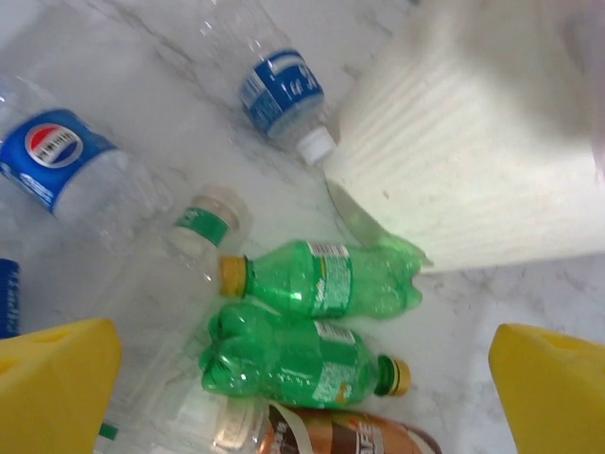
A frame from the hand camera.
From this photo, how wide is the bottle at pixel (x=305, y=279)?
5.4 centimetres
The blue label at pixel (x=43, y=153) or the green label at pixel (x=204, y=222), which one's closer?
The blue label
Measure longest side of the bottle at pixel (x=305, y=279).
14.8 centimetres
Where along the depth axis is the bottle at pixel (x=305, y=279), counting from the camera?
26.3 centimetres
